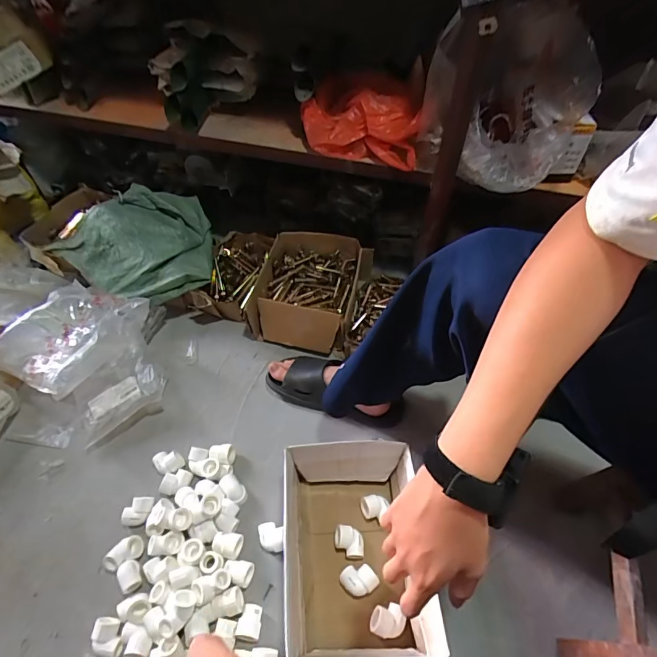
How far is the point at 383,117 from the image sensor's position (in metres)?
0.79

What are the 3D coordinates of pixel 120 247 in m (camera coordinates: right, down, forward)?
(-0.456, -0.178, 0.910)

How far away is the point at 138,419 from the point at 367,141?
703mm

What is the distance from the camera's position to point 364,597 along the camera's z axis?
62.0 cm

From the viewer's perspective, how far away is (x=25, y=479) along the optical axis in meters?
0.74

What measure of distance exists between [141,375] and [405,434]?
552 millimetres

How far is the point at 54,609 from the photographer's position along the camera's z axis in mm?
631

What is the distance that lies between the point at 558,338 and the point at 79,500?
79.1 cm

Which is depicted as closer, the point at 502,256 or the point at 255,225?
the point at 502,256

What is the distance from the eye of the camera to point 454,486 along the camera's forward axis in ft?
1.01

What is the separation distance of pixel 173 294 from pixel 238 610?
0.62m

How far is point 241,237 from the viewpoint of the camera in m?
1.06

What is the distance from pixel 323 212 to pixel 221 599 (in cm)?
84.1

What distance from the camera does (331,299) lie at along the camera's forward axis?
97.1 cm

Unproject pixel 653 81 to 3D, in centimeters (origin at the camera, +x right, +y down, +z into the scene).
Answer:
(52.7, -40.0, 67.7)

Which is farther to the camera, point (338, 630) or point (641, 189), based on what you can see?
point (338, 630)

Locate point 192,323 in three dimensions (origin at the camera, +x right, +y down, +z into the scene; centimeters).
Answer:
(-32.0, -1.1, 97.4)

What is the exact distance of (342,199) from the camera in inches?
40.30

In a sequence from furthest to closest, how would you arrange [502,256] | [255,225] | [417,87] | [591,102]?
1. [255,225]
2. [417,87]
3. [591,102]
4. [502,256]

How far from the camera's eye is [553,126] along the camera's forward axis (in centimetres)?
68.1

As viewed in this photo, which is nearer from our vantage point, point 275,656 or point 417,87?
point 275,656

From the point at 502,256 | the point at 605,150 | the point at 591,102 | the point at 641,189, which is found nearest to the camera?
the point at 641,189

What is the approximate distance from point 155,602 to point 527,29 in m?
1.07
